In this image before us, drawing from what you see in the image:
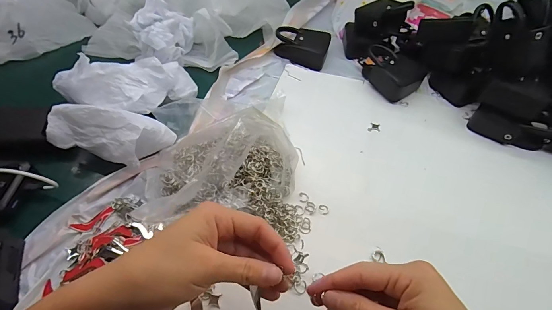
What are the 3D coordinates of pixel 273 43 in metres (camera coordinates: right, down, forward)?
(-0.005, -0.202, 0.557)

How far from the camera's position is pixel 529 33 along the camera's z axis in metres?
0.394

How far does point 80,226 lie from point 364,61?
1.659 feet

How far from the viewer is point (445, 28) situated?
0.492 m

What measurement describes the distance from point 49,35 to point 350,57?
548 millimetres

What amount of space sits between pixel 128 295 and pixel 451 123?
1.577 feet

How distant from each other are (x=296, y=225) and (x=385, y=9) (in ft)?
1.359

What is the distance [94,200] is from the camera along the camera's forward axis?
14.52 inches

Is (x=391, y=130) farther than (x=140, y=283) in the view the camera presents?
Yes

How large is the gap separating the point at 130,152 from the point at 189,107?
11.0cm

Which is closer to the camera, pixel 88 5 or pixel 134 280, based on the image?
pixel 134 280

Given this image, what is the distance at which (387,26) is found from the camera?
0.541 meters

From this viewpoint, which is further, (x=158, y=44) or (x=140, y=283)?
(x=158, y=44)

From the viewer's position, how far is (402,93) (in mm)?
488

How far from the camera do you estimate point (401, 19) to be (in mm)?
549

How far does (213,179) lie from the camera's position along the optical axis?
14.39 inches

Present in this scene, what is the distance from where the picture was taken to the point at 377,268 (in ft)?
0.713

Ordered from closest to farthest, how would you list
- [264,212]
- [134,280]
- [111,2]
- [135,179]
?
[134,280], [264,212], [135,179], [111,2]

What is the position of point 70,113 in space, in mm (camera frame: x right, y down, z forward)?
(-249, -51, 375)

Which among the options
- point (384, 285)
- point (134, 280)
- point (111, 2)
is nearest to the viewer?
point (134, 280)

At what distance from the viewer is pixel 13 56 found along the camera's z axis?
1.761 ft

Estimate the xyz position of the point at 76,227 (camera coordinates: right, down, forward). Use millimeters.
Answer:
(-225, 82, 349)

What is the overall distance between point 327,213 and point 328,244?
39 millimetres
